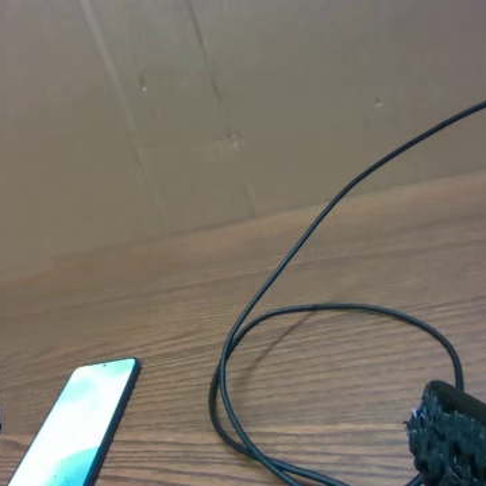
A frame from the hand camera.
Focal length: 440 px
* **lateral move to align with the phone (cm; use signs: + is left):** +11
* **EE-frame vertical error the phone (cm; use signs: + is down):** +23
